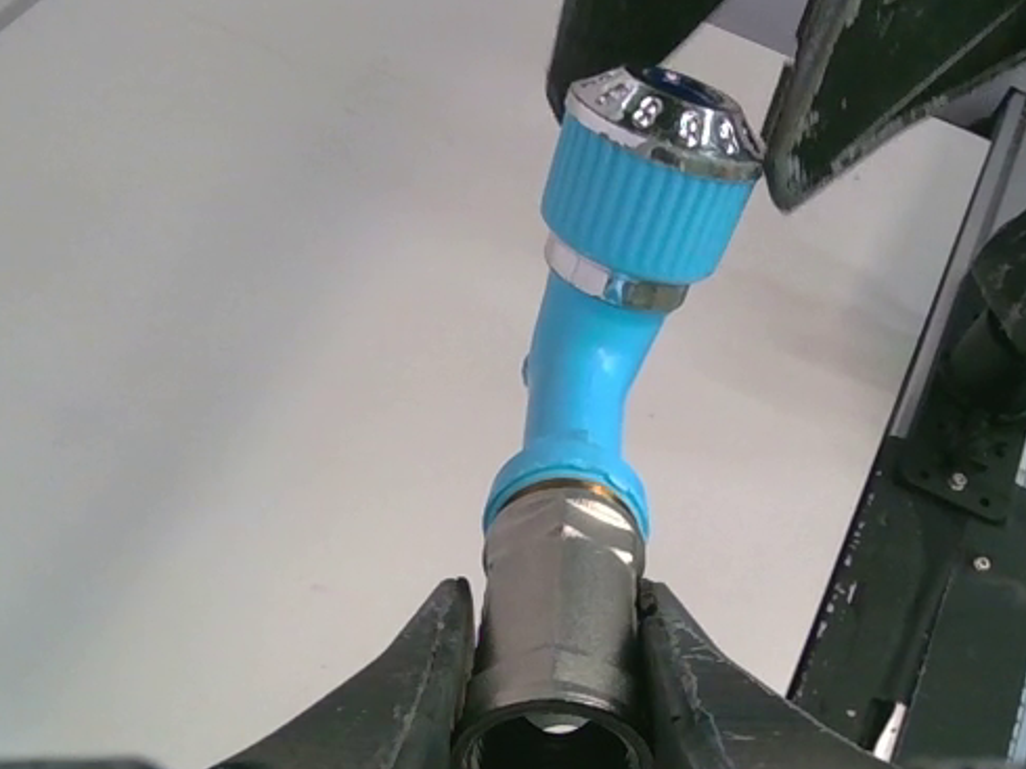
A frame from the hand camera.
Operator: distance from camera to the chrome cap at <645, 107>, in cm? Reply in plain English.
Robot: Looking through the camera, the chrome cap at <645, 107> is about 15.3 cm away.
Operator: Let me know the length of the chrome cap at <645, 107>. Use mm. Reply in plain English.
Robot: Measured end to end, the chrome cap at <645, 107> is approximately 35 mm.
